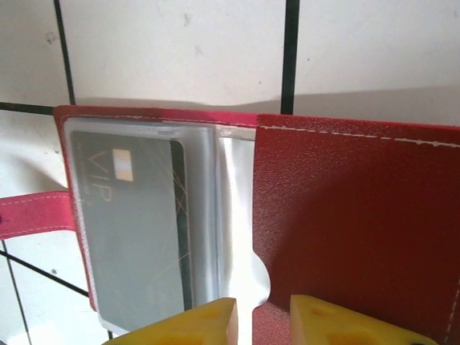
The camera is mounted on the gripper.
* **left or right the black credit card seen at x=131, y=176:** left
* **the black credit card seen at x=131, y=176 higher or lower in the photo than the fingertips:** higher
